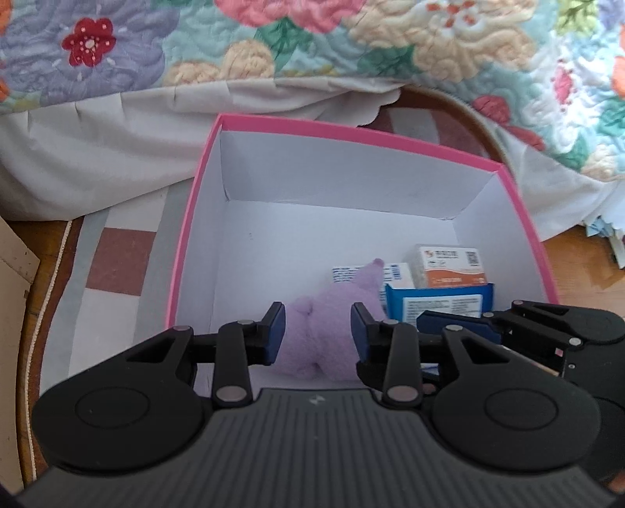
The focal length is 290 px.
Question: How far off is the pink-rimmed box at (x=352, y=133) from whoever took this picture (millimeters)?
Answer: about 229 mm

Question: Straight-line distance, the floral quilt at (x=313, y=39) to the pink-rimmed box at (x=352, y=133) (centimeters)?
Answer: about 10.0 cm

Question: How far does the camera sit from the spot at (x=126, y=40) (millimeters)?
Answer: about 161 mm

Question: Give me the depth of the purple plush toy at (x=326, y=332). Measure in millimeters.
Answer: about 204 mm

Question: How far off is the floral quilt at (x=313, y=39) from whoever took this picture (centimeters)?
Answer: about 22.0 cm

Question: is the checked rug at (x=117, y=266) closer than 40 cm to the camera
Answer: yes

